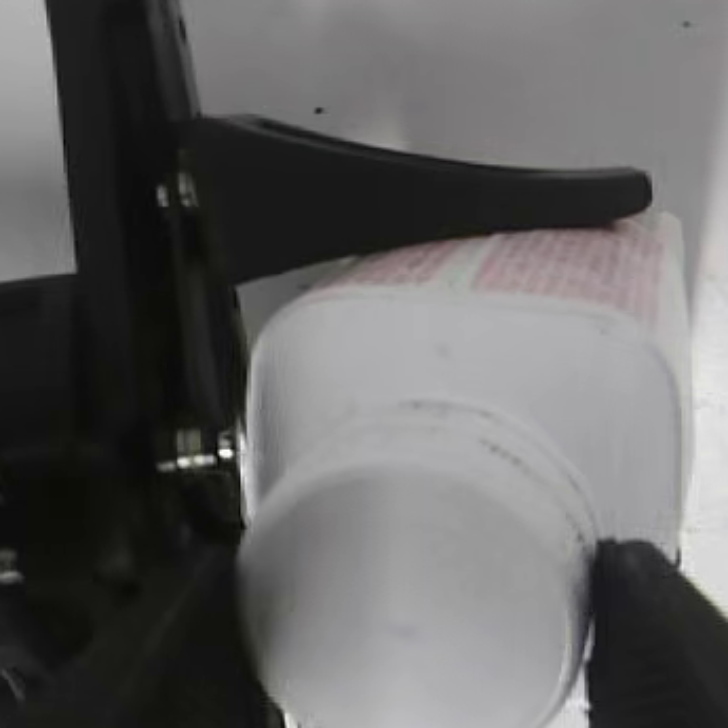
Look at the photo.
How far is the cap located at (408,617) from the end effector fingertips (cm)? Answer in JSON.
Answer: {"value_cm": 1.6}
